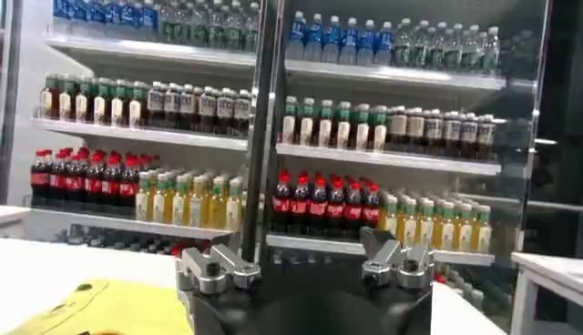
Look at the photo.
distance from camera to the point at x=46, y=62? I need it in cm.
183.8 cm

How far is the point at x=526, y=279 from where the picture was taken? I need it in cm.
97.3 cm

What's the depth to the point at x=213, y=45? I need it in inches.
50.0 in

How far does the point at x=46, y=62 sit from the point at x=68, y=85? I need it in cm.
90.4 cm

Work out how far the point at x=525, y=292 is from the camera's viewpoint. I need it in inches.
38.2 in

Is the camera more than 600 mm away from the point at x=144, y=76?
yep

